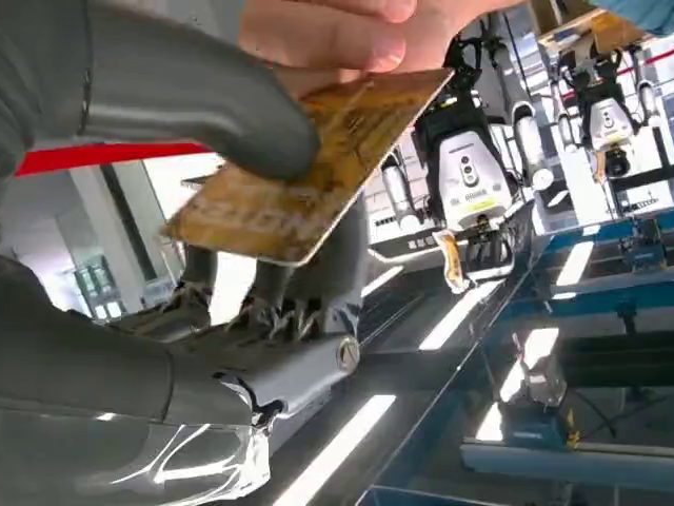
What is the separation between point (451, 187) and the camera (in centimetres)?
190.4

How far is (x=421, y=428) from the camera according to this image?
261.4 centimetres

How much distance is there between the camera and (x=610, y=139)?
3.558 meters

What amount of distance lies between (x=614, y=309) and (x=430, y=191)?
261.7cm

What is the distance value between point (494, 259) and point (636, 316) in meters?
2.339

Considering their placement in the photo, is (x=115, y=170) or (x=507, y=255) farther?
(x=115, y=170)

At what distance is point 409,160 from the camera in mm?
2046

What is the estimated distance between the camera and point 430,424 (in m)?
2.693

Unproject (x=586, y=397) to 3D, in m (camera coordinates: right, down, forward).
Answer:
(1.595, 0.931, 2.975)

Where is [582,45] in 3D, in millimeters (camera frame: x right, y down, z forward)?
(1145, -967, 2173)

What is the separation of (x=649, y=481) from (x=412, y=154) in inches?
67.59

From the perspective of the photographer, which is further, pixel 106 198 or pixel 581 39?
pixel 106 198

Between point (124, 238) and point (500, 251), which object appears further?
point (124, 238)

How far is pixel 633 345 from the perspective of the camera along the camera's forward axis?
3135 mm

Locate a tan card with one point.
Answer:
(315,176)

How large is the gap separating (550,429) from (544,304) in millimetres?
2139

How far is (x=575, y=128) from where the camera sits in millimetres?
3864

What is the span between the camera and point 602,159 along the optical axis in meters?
3.647
